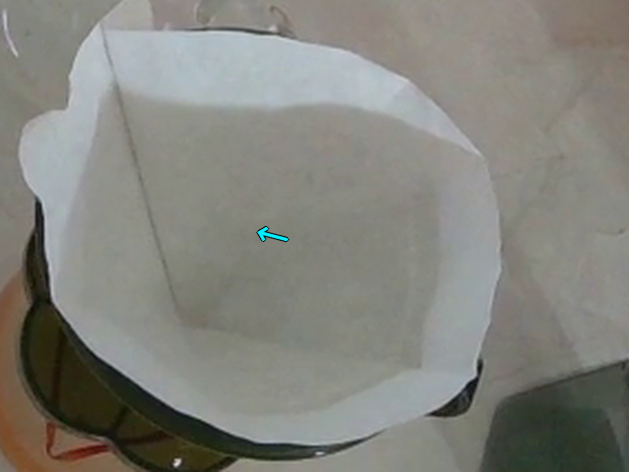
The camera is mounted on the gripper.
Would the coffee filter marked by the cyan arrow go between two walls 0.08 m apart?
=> no
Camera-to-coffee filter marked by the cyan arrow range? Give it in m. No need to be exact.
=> The camera depth at the coffee filter marked by the cyan arrow is 0.24 m.
